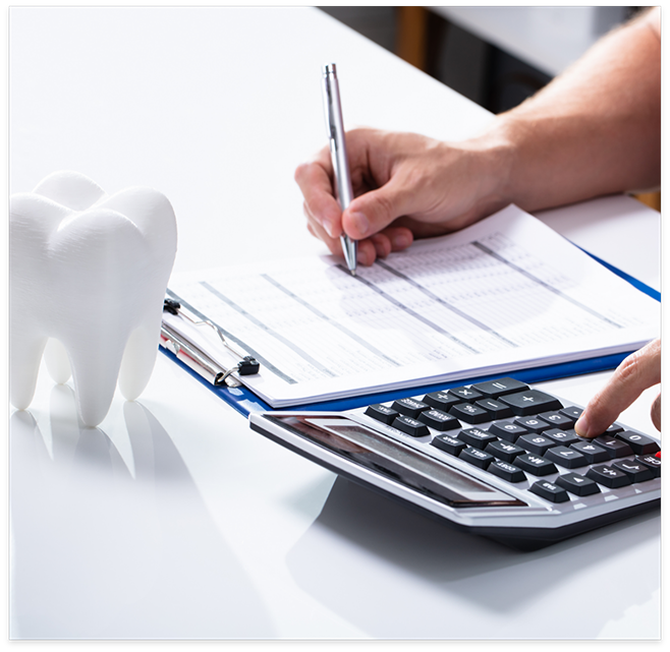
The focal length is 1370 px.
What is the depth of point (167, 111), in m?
1.129
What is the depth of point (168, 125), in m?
1.097
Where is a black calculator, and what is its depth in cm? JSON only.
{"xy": [485, 460], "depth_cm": 60.3}
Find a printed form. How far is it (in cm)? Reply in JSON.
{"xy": [422, 311], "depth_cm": 80.6}
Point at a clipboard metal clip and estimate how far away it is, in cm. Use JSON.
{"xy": [200, 354], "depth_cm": 72.8}
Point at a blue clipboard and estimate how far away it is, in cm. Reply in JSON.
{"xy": [363, 400], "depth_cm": 70.0}
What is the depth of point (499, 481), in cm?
59.1
